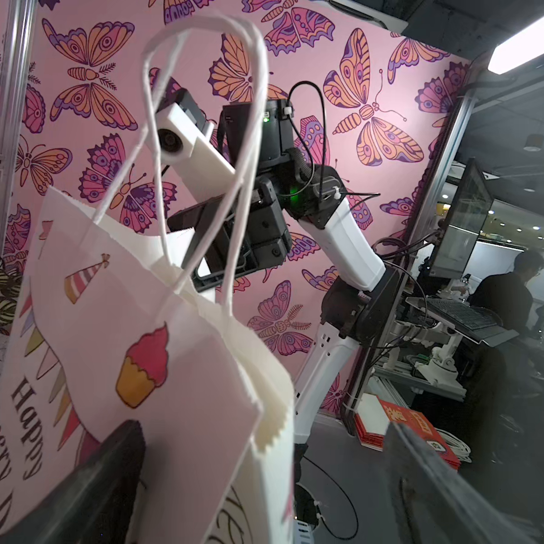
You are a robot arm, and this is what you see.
Tell me the sideways distance I'd have to cover to line up with the printed paper bag @ (119, 352). 5.1 cm to the left.
How much further along its pointing direction must the tool tip go to reach the level of the printed paper bag @ (119, 352)? Around 2.0 cm.
wrist camera vertical offset from the tool axis to the printed paper bag @ (119, 352) 1.5 cm up.
